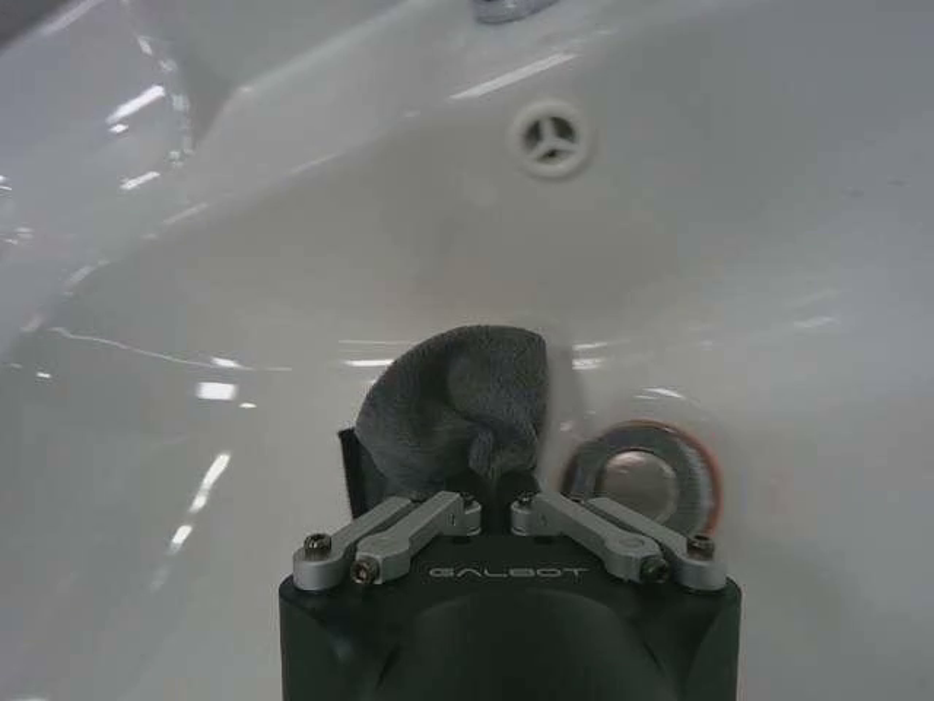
the drain near (549, 135) width across (cm): 2.9
the drain near (549, 135) camera range (cm): 20.6
